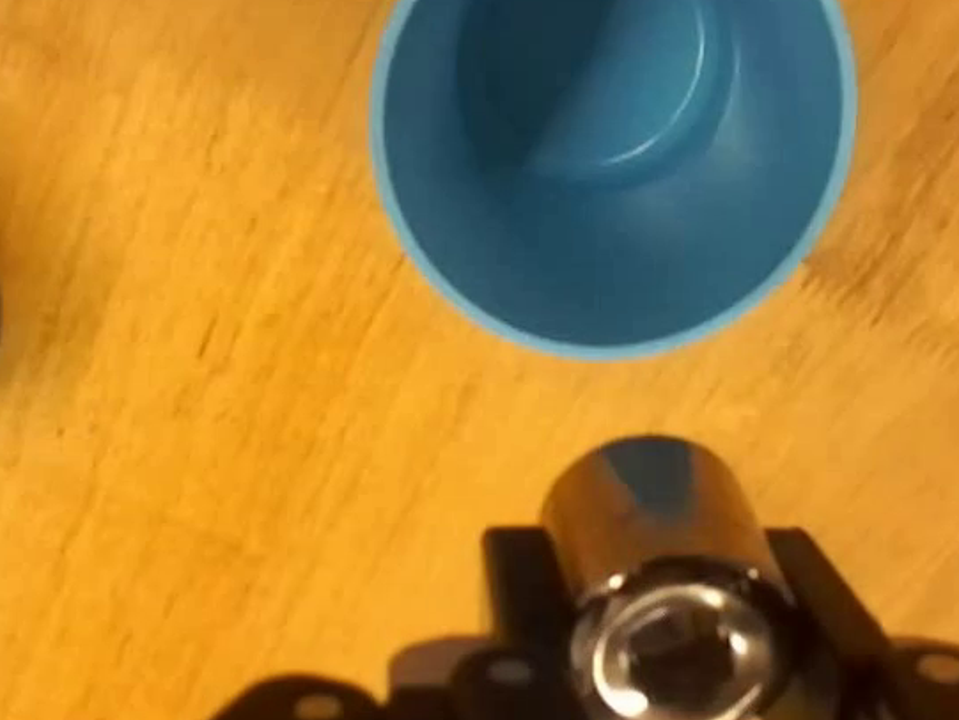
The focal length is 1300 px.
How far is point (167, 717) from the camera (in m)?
0.373
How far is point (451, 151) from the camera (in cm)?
26.2
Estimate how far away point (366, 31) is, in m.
0.284
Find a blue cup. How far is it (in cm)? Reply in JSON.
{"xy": [614, 73], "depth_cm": 27.6}
